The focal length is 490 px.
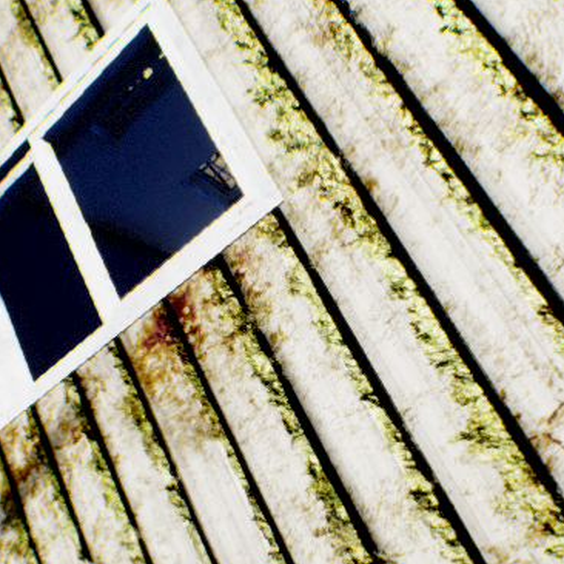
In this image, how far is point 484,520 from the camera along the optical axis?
1160mm

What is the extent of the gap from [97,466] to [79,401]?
0.84ft

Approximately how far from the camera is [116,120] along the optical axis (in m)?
5.03

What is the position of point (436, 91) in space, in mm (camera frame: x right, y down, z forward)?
(436, -516, 1450)

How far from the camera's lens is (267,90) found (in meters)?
1.71

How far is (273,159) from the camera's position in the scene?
5.43ft

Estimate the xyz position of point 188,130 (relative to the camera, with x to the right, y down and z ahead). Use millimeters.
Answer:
(-923, -1480, 5332)

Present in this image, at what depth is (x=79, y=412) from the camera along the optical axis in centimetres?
184

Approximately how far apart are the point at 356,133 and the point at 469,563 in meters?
1.24

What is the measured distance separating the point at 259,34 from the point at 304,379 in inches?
45.0

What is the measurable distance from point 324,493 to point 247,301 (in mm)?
644

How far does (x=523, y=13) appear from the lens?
4.54 ft

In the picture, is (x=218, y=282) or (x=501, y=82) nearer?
(x=501, y=82)

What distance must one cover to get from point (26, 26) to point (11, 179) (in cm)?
64

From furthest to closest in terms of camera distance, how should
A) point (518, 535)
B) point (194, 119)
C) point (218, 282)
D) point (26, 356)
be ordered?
point (194, 119)
point (26, 356)
point (218, 282)
point (518, 535)

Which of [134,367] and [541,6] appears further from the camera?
[134,367]

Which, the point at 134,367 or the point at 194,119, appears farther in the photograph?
the point at 194,119

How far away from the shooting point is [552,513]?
110 centimetres

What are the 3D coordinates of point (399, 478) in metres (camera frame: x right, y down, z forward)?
(0.33, 0.54, 1.27)

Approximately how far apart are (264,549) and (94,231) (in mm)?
4923

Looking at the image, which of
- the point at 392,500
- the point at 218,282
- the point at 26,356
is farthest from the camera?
the point at 26,356

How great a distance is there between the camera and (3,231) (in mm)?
4514

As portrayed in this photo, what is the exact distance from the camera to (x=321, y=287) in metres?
1.49
